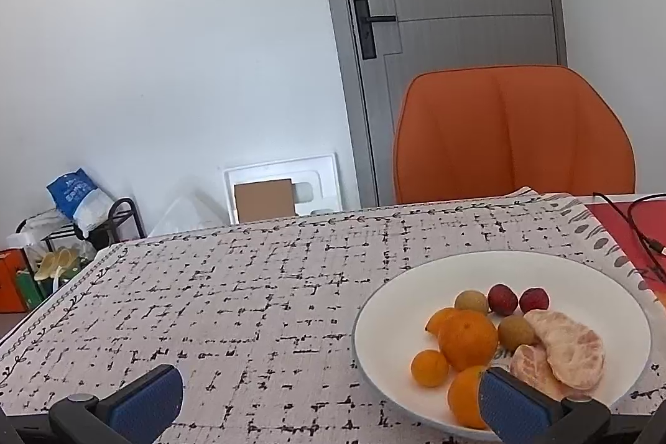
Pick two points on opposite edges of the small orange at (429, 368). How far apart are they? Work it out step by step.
True span ≈ 2.5 cm
Endpoints: (410, 368), (448, 368)
Span in pixels = 448 − 410 = 38 px
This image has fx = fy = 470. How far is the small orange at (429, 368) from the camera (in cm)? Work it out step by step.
Depth = focal length × true span / span in pixels = 470 × 2.5 / 38 = 30.9 cm
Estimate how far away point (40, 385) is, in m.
0.361
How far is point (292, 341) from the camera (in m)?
0.378
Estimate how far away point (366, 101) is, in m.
1.698
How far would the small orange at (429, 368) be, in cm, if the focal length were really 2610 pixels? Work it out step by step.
Depth = focal length × true span / span in pixels = 2610 × 2.5 / 38 = 171.7 cm
